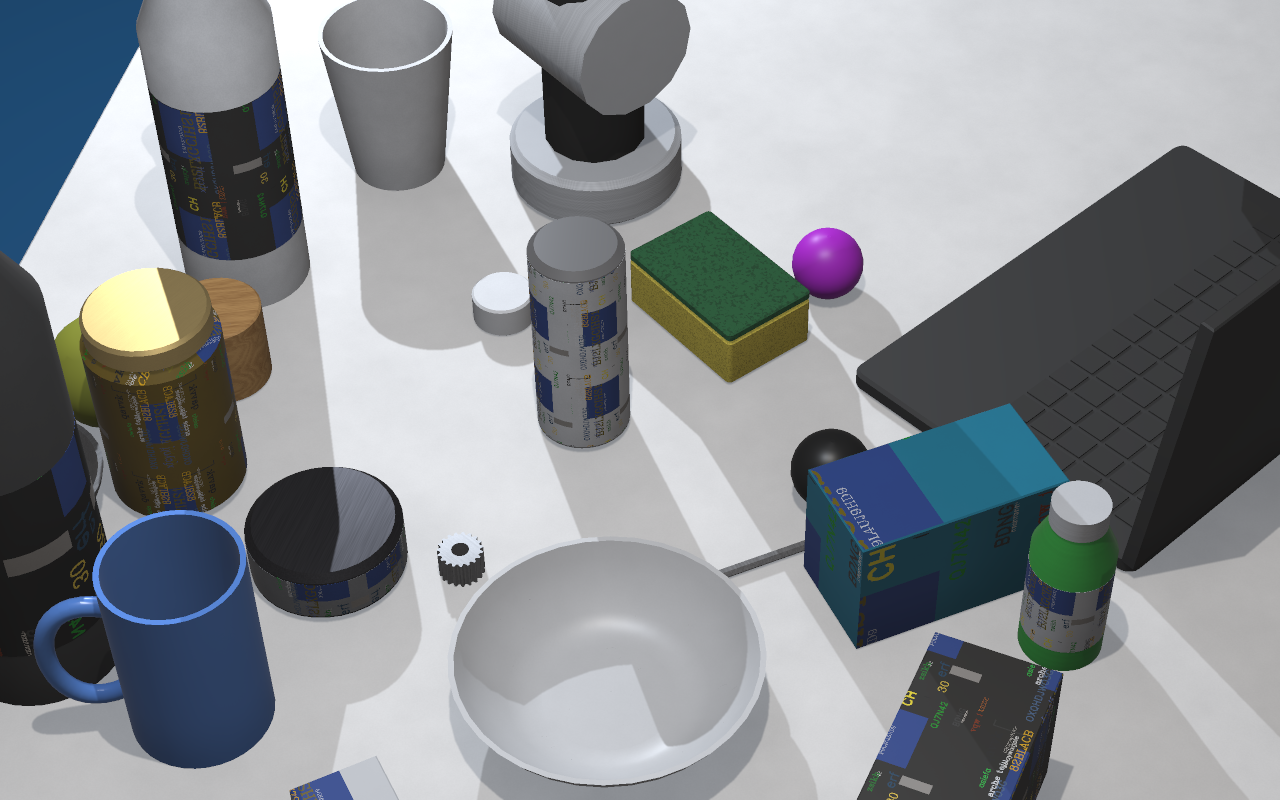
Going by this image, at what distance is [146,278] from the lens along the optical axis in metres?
1.28

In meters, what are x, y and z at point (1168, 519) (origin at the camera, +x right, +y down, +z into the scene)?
(0.279, 0.063, 1.270)

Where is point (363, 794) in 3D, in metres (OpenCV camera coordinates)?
(-0.134, 0.191, 1.162)

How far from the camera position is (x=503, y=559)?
130.4 cm

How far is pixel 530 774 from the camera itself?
1202 mm

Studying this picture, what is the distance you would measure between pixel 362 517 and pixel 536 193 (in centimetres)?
30.0

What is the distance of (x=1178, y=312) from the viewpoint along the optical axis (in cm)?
141.7

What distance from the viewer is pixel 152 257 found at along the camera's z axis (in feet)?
4.88

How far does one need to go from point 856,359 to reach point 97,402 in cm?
43.7

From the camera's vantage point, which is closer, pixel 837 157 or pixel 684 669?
pixel 684 669

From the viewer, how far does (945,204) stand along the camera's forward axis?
150.9 centimetres

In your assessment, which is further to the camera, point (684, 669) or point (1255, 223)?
point (1255, 223)

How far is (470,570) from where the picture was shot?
1286mm

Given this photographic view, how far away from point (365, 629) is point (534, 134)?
383mm

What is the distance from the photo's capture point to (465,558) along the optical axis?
50.53 inches

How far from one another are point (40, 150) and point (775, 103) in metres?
1.22

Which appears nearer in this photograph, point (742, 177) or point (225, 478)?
point (225, 478)
